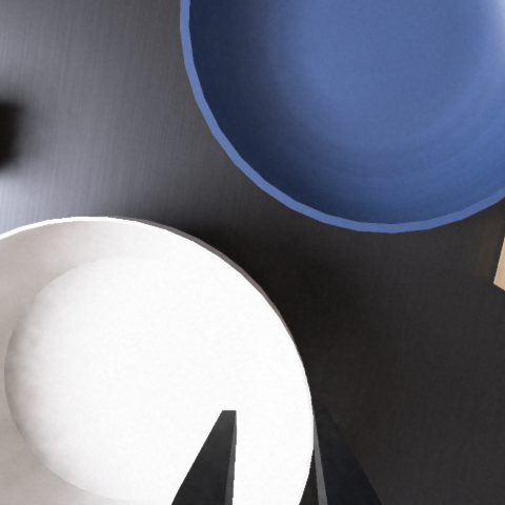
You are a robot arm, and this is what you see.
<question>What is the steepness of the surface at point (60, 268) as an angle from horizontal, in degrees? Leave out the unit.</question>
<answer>45</answer>
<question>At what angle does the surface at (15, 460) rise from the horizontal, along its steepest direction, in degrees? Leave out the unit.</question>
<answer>46</answer>
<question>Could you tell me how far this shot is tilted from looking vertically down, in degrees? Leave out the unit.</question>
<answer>9</answer>
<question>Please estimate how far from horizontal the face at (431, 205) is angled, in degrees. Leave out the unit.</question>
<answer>61</answer>
